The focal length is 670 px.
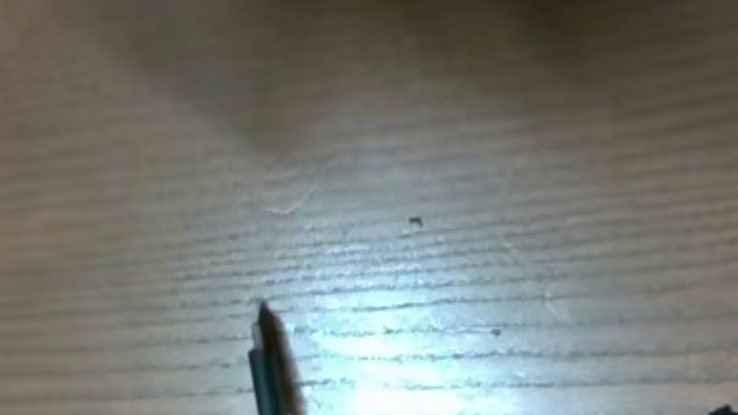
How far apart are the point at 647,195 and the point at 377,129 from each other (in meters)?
0.068

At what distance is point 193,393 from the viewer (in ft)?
0.612

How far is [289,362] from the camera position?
0.182m

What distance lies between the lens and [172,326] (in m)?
0.182

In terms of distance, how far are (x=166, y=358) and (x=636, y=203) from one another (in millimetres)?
132

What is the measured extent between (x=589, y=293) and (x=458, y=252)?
0.115 ft

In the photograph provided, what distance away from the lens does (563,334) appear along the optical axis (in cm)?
17.4

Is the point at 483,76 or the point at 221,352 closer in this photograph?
the point at 483,76

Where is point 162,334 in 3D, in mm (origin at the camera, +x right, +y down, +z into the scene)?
(-58, 36, 183)

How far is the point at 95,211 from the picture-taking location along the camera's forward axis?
176 millimetres

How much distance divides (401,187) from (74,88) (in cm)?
8.7

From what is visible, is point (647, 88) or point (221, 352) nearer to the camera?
point (647, 88)

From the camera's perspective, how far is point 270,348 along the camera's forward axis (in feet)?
0.595

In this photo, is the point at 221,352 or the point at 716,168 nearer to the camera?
the point at 716,168

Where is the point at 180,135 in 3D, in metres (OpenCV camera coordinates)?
(-0.048, -0.018, 0.170)

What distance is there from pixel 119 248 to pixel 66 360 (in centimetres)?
4.0

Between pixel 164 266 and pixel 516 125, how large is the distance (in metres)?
0.099

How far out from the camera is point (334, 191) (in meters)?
0.170

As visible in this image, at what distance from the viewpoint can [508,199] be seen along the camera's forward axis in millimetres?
167

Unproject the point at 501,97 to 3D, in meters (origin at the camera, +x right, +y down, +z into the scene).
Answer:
(0.032, -0.026, 0.162)

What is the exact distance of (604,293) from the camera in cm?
17.0
